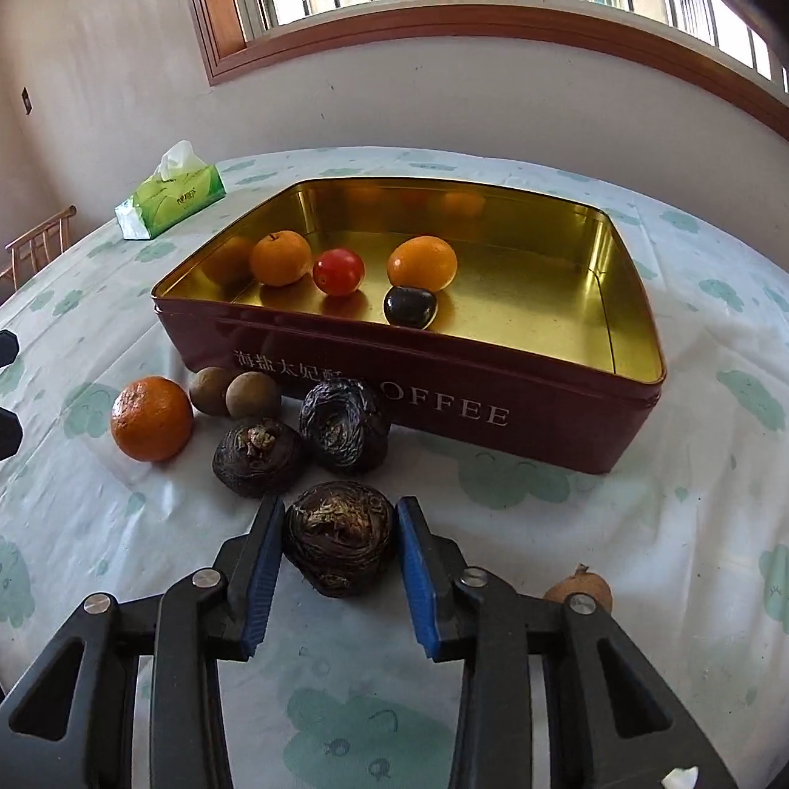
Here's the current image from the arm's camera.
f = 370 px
(1) Q: distance between the red tin at pixel (463, 419) and the tomato at pixel (339, 272) in mm? A rough figure will do. Digits only.
Solution: 121
(2) What does the tomato measure across in mm? A rough figure will do. Digits only.
Solution: 30
(3) Is it the tomato or the green tissue pack that's farther from the camera?
Solution: green tissue pack
